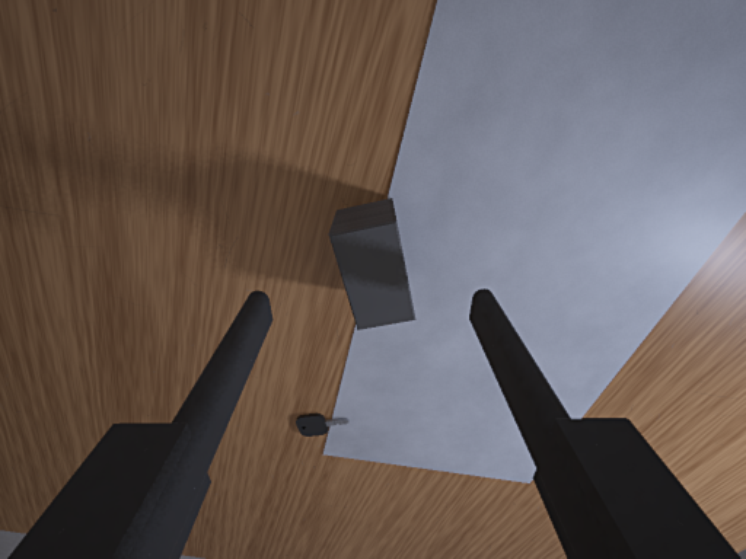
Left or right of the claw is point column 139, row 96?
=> Left.
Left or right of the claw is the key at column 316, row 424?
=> Left.
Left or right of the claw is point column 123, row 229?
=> Left.
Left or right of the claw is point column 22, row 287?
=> Left.
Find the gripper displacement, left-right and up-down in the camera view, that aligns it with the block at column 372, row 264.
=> Right 1 mm, then up 14 mm.
